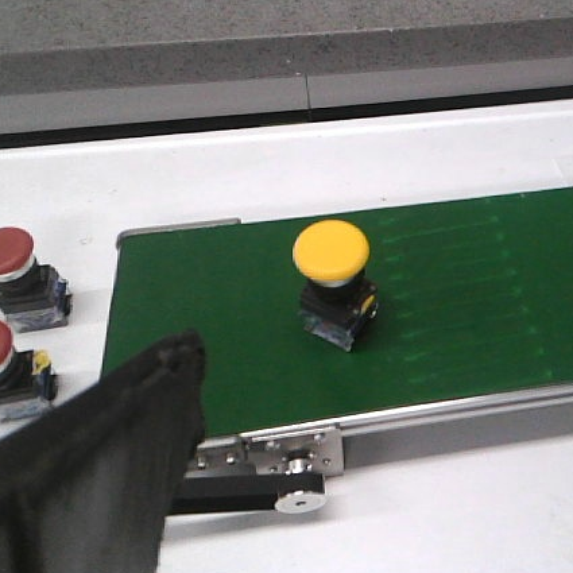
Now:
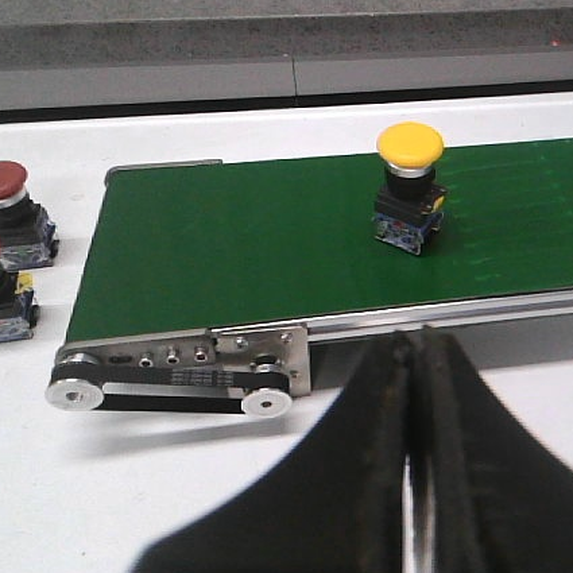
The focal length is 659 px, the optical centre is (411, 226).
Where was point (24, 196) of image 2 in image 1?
[32, 264]
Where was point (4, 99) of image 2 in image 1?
[0, 124]
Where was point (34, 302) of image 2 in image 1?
[52, 373]
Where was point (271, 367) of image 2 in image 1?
[304, 463]
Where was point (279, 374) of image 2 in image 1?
[312, 473]
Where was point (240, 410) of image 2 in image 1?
[273, 508]
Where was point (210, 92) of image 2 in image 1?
[219, 110]
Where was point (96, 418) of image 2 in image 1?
hidden
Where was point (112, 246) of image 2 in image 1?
[129, 333]
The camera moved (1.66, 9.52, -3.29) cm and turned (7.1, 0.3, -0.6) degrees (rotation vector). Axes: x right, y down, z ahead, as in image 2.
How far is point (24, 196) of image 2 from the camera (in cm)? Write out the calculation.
In image 1: (32, 264)
Lens distortion: small
Corrected for the turn = (32, 264) rotated by (-7.1, -0.3, 0.6) degrees = (21, 343)
Disparity in y = 343 − 196 = 147 px
Pixels from centre = 343 − 226 = 117 px
Depth = (focal length × move down − pixels from centre × move ahead) ÷ disparity = (659 × 9.52 − 117 × (-3.29)) ÷ 147 = (6273.68 − (-384.93)) ÷ 147 = 6658.61 ÷ 147 = 45.3 cm
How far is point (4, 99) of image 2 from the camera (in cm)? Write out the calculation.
In image 1: (0, 124)
Lens distortion: small
Corrected for the turn = (0, 124) rotated by (-7.1, -0.3, 0.6) degrees = (1, 202)
Disparity in y = 202 − 99 = 103 px
Pixels from centre = 202 − 226 = -24 px
Depth = (focal length × move down − pixels from centre × move ahead) ÷ disparity = (659 × 9.52 − (-24) × (-3.29)) ÷ 103 = (6273.68 − 78.96) ÷ 103 = 6194.72 ÷ 103 = 60.1 cm
